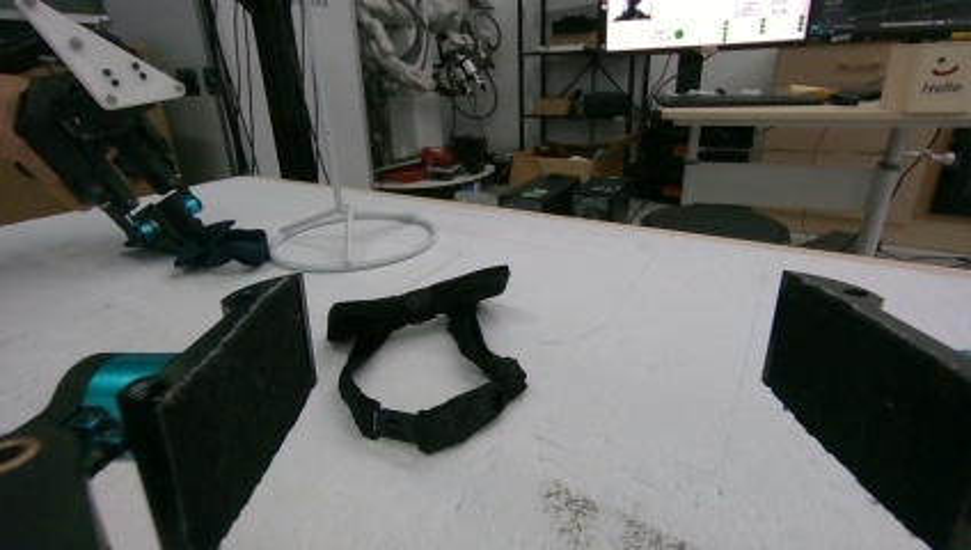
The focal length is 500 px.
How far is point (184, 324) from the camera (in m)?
0.291
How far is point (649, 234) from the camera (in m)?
0.407
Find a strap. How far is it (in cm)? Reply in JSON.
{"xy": [436, 429], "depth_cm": 18.5}
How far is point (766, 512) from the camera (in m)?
0.158
